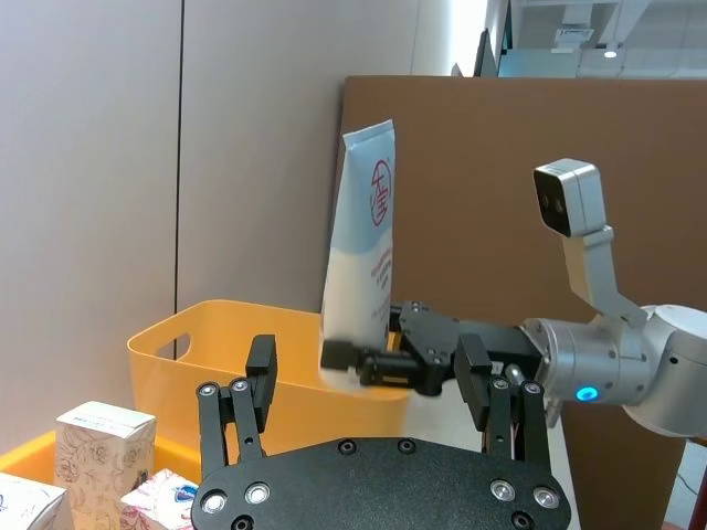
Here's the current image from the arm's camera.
Query: in the picture how much farther away pixel <573, 16> is than pixel <504, 155>
Result: I'd say 137.1 in.
Query: How much distance separates the camera from pixel <193, 311>?
Result: That's 22.5 in.
Query: How much distance separates the camera from pixel <248, 271>?
Result: 27.9 in from the camera.
Query: How far does pixel <573, 16> sit from pixel <193, 311>?
Result: Straight line: 200.9 in.
Query: camera to pixel <439, 188> distance pls
Result: It's about 33.4 in away.
Query: Along the viewing direction, how far away is pixel <607, 72>?
Result: That's 169.6 in.
Query: how far is it pixel <418, 131> to pixel <607, 72>
Result: Roughly 179.0 in.
